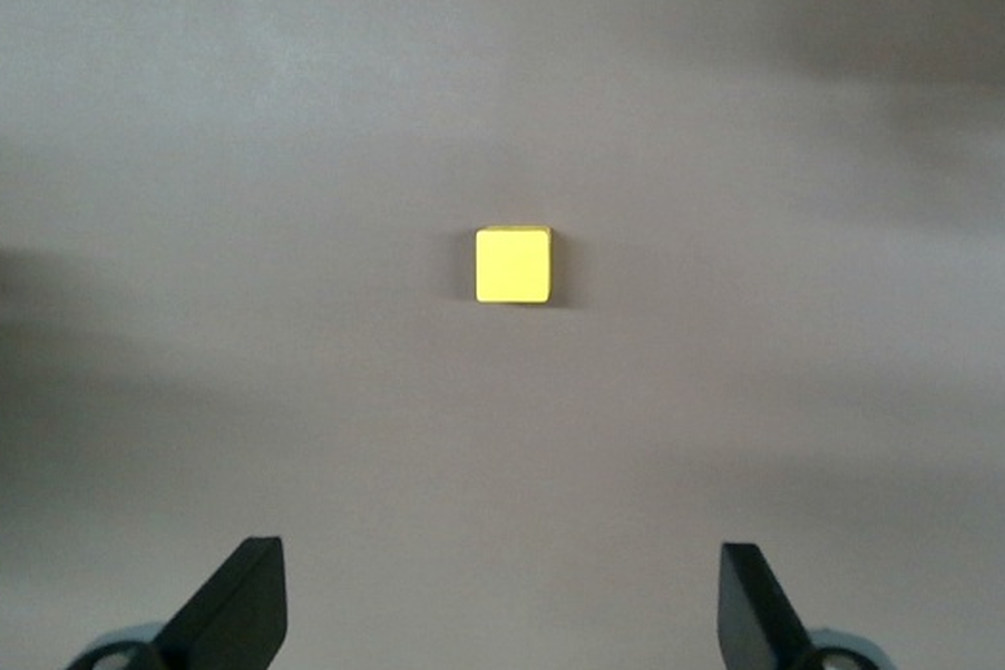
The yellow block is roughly 5 centimeters across.
